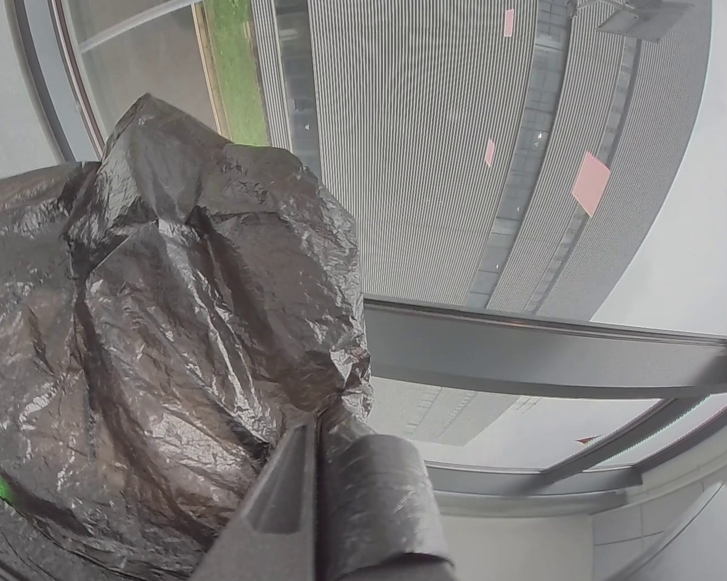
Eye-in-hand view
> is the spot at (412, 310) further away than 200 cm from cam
No
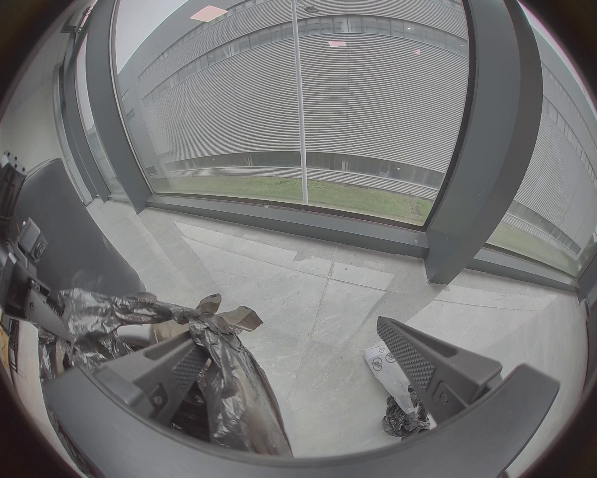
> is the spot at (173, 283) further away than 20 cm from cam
Yes
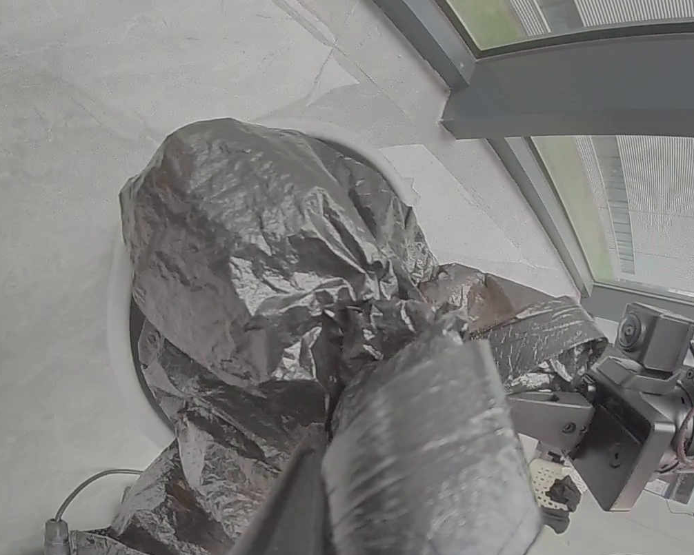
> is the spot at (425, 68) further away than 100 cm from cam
No
